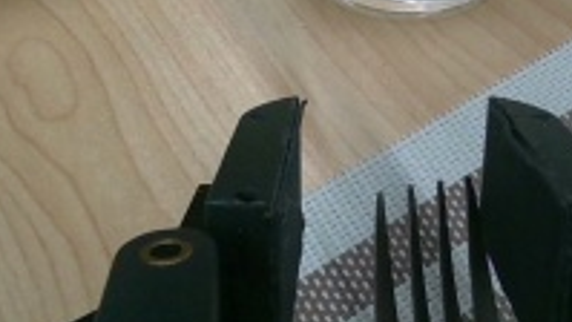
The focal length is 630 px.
Q1. What's the camera's distance to pixel <116, 214>?
A1. 13.3 cm

Q2. If I drew a straight line from pixel <165, 64> to pixel <90, 162>, how long would it be?
A2. 2.8 cm

Q3. distance camera pixel <435, 208>
A3. 13.0 cm

Q4. please estimate depth for pixel <84, 237>
A4. 13.1 cm

Q5. please estimate depth for pixel <337, 162>
A5. 13.6 cm

Q6. So how far away from us is pixel <165, 64> in this picture?
A6. 14.8 cm

